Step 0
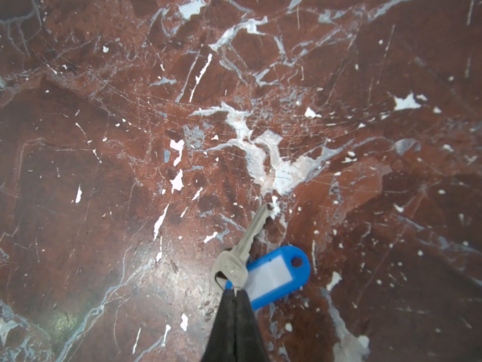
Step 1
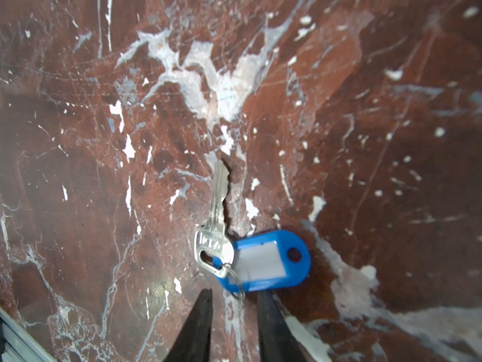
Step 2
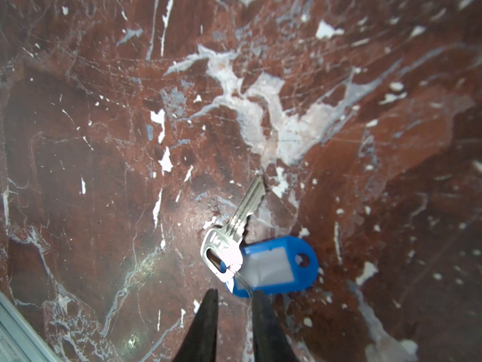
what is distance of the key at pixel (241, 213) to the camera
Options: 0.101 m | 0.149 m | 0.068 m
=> 0.101 m
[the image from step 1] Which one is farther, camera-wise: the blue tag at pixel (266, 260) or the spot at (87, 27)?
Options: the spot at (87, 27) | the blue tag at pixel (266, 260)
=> the spot at (87, 27)
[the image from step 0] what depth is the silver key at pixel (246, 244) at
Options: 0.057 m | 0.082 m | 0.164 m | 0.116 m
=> 0.116 m
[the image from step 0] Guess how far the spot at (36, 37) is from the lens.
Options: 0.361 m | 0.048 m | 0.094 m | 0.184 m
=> 0.184 m
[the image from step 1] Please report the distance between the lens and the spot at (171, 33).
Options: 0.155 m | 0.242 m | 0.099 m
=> 0.099 m
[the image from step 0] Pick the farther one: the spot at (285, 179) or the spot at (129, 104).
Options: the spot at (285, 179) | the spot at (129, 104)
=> the spot at (129, 104)
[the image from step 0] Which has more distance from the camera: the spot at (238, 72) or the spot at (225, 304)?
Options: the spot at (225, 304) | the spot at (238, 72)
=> the spot at (238, 72)
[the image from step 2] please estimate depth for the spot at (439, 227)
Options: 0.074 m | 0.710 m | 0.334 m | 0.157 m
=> 0.074 m
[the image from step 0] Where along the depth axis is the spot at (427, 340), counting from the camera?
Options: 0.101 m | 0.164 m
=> 0.101 m
